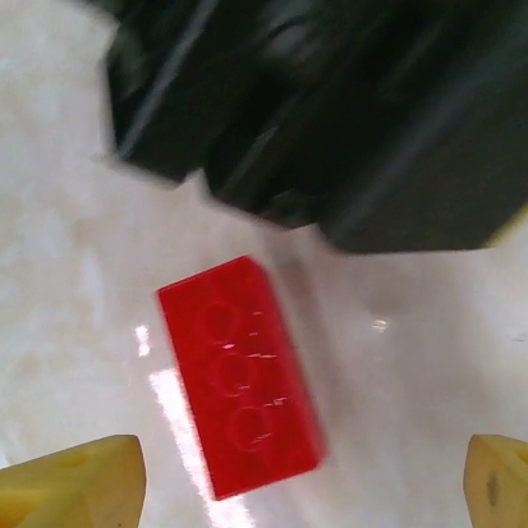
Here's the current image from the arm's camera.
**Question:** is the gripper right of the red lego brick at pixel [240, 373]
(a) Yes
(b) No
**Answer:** a

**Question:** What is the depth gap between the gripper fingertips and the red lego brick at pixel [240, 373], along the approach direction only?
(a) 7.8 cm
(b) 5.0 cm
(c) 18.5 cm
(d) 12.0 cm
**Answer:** b

